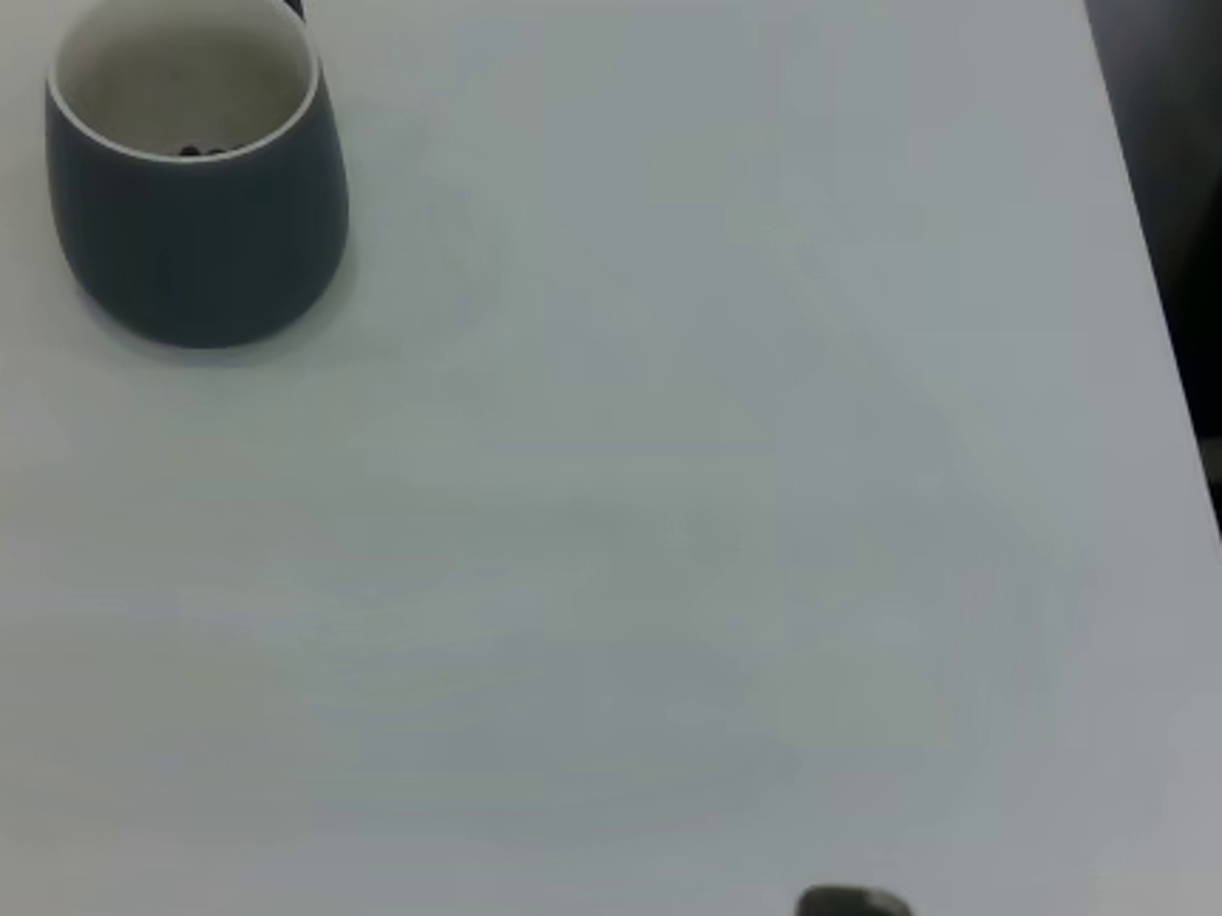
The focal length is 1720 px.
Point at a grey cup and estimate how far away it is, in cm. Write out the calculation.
Pixel: (137, 160)
Opposite edges: (52, 192), (335, 135)
Apparent size = sqrt((335 - 52)^2 + (192 - 135)^2) = 289 px
Real size: about 8.8 cm
Distance from the camera = focal length * real size / apparent size = 1720 * 8.8 / 289 = 52.4 cm
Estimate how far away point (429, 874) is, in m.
0.472
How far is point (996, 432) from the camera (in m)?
0.553
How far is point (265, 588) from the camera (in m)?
0.512
